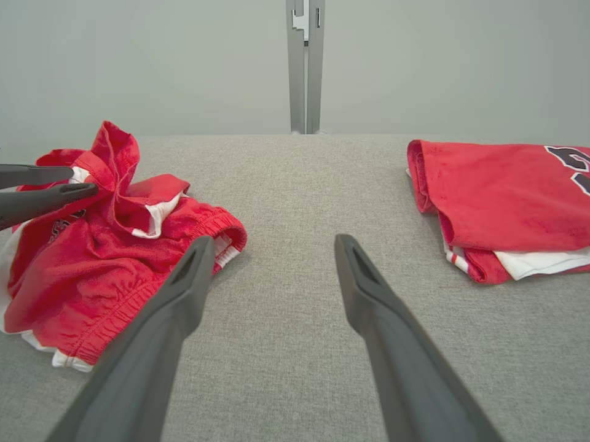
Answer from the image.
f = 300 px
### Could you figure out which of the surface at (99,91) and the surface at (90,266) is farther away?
The surface at (99,91).

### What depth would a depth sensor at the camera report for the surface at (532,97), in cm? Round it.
About 71 centimeters.

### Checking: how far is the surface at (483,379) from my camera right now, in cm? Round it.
About 21 centimeters.

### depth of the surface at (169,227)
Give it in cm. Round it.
About 24 centimeters.

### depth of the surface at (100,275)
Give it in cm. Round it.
About 21 centimeters.

